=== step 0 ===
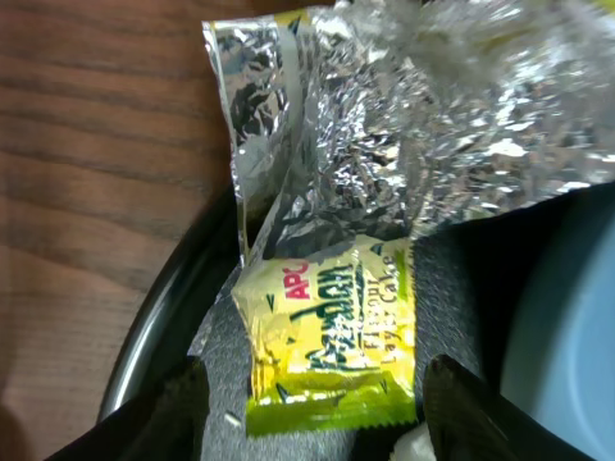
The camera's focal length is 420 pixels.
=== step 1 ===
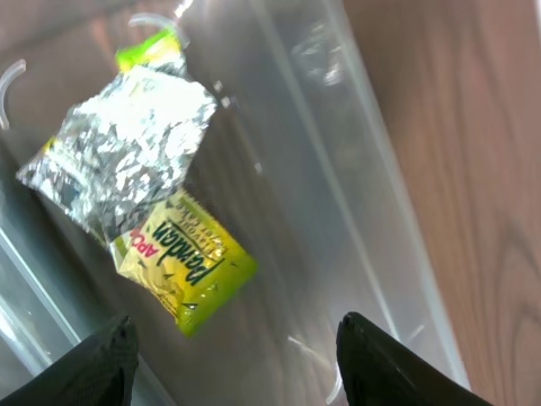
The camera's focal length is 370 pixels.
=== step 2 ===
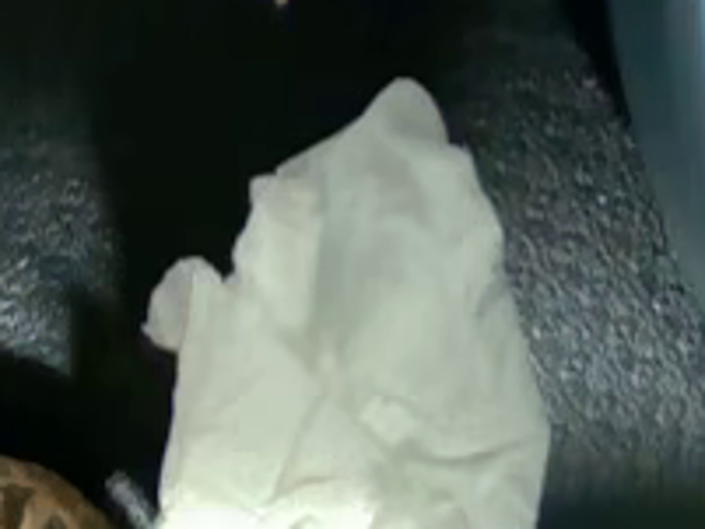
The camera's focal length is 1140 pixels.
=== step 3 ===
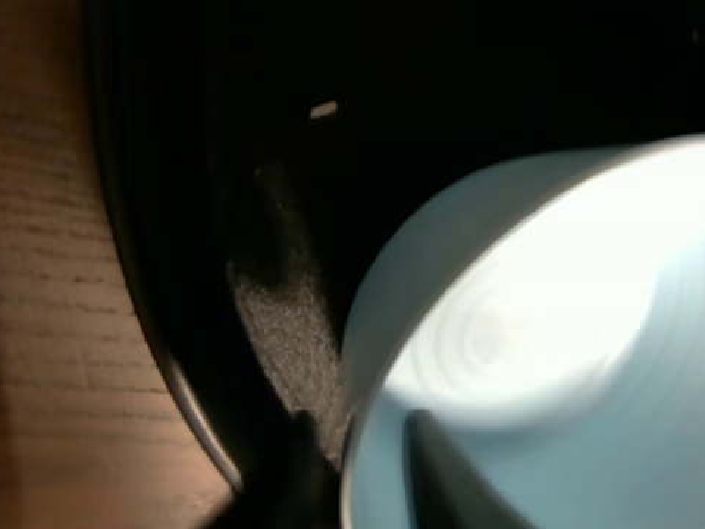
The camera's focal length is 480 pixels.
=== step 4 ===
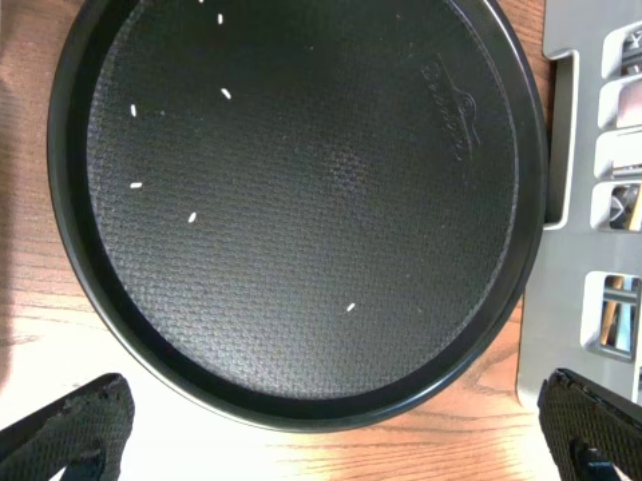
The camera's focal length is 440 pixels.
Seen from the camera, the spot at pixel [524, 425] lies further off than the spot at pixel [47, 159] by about 16.7 cm.
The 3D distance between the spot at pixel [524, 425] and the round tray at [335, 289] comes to 24.6 cm.
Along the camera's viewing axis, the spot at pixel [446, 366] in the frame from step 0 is 8.6 cm out.
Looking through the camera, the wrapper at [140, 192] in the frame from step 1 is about 17.0 cm away.
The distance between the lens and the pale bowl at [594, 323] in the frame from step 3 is 13.9 cm.
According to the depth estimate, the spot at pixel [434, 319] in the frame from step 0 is 13.6 cm from the camera.
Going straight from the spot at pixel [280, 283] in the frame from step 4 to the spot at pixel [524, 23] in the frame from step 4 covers 31.5 cm.
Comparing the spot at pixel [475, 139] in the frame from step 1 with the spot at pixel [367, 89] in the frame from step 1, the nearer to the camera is the spot at pixel [367, 89] in the frame from step 1.
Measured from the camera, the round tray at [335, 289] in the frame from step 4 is 31.2 cm away.
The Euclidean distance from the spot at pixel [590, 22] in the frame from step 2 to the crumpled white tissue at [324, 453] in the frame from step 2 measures 5.8 cm.
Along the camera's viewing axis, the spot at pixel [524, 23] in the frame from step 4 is 37.6 cm out.
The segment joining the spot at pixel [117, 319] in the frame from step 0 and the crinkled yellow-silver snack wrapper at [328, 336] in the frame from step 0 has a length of 6.9 cm.
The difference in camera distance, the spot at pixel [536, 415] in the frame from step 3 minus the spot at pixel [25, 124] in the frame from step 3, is 5.8 cm.
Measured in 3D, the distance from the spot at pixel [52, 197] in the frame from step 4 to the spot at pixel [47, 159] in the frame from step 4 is 2.0 cm.
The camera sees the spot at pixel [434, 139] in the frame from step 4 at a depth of 33.9 cm.
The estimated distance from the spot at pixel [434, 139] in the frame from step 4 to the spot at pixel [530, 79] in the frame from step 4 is 10.1 cm.
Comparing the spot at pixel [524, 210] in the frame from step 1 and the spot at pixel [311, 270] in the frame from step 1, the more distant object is the spot at pixel [524, 210] in the frame from step 1.
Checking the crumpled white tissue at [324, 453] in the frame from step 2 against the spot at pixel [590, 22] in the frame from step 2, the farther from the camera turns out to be the spot at pixel [590, 22] in the frame from step 2.
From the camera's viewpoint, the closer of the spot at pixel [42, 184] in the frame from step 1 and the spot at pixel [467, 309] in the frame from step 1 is the spot at pixel [42, 184] in the frame from step 1.
